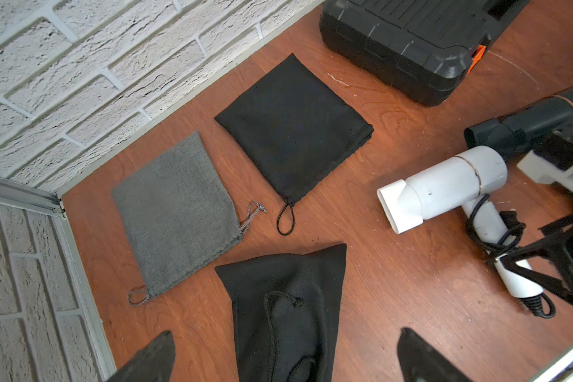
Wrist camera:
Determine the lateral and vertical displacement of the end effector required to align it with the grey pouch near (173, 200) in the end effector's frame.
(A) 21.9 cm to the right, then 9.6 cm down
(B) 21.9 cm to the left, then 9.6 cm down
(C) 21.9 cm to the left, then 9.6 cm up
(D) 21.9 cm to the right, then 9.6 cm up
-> B
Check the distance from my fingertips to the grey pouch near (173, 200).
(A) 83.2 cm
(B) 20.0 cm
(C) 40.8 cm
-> C
